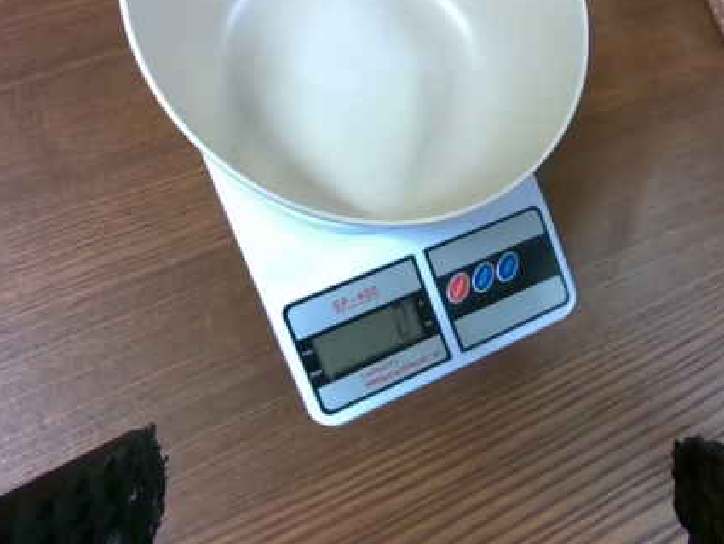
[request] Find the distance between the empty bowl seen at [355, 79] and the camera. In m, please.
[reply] 0.261
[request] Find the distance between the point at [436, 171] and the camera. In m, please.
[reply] 0.255
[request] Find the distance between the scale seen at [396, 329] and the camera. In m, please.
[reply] 0.268
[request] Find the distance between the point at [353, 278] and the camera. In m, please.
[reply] 0.265
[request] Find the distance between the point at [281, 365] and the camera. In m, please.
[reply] 0.278
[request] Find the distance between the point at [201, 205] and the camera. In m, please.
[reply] 0.283
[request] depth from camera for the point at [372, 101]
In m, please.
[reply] 0.261
